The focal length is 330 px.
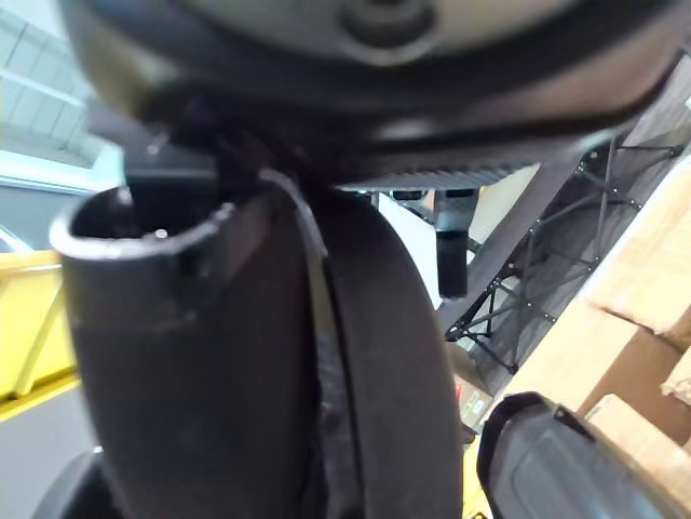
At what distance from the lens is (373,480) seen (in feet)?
0.199

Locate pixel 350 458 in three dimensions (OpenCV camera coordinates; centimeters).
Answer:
(0.0, 3.6, 6.1)

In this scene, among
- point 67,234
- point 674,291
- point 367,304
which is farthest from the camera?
point 674,291

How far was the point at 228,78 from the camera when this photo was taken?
4.6 centimetres

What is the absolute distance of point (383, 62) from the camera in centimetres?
4.5

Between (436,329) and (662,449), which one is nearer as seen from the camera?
(436,329)

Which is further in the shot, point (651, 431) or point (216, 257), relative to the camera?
point (651, 431)

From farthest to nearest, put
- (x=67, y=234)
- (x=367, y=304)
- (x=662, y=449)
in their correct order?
(x=662, y=449)
(x=367, y=304)
(x=67, y=234)

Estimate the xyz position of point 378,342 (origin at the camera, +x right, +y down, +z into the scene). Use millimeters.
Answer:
(5, 14, 60)

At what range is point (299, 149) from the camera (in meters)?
0.057

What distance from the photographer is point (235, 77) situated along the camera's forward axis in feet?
0.152

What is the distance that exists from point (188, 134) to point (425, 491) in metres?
0.074

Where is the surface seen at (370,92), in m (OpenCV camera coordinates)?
(0.003, -0.026, 0.049)

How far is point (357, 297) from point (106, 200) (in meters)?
0.042

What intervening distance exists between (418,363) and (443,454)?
1.7 centimetres

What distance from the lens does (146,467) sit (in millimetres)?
43

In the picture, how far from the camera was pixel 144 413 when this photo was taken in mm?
41

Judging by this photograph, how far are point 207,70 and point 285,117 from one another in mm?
12

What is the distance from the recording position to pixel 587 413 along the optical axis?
11.69 inches

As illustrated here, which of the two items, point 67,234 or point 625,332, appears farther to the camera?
point 625,332

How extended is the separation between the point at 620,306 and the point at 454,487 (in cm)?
39.4

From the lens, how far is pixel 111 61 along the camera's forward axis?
0.046 m
